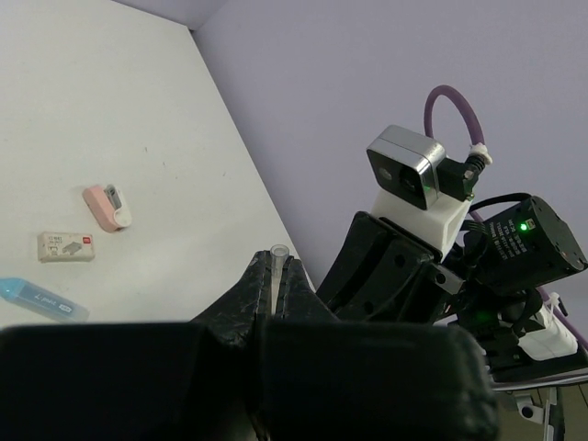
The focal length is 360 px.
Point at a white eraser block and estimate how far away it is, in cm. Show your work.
Pixel: (58, 247)
Opposite edges: (66, 233), (66, 261)
Apparent span = 261 - 233 = 28 px
Real span ≈ 3.2 cm
Depth = focal length · real span / apparent span = 360 · 3.2 / 28 = 41.1 cm
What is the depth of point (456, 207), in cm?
21.2
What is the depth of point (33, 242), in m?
0.395
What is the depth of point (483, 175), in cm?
68.7
